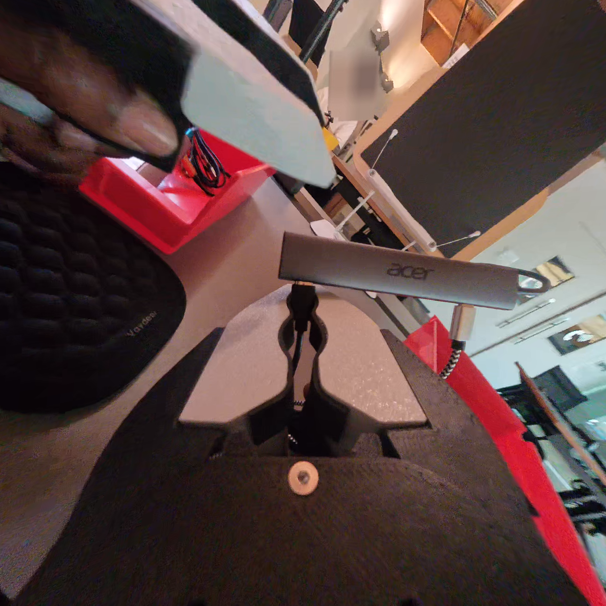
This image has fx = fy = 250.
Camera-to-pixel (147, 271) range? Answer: 181 millimeters
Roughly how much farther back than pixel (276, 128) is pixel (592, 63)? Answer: 366 millimeters
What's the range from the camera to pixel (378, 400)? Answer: 69 millimeters
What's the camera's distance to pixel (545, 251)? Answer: 3834 millimeters
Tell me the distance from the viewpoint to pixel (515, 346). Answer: 4353 millimeters
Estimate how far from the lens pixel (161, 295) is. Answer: 177 millimeters
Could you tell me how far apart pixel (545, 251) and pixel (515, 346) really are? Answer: 1598 millimeters
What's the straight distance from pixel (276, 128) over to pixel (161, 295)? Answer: 143 millimeters
